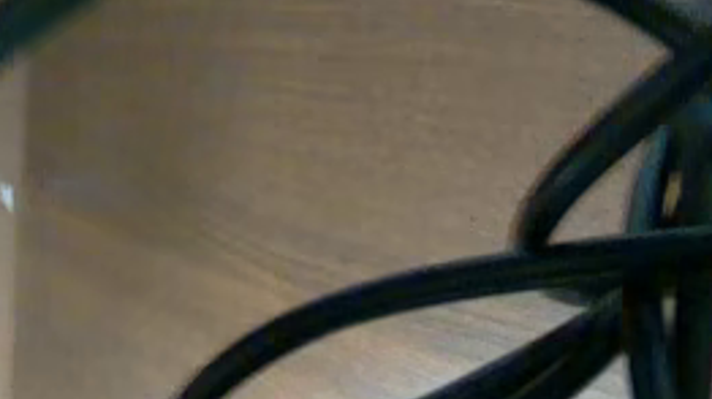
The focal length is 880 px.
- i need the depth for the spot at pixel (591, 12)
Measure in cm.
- 39.7 cm
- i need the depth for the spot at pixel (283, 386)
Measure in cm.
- 55.0 cm
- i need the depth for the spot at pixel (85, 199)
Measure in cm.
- 74.9 cm
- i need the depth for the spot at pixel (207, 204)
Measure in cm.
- 61.7 cm
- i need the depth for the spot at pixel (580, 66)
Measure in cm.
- 39.9 cm
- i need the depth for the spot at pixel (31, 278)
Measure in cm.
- 82.8 cm
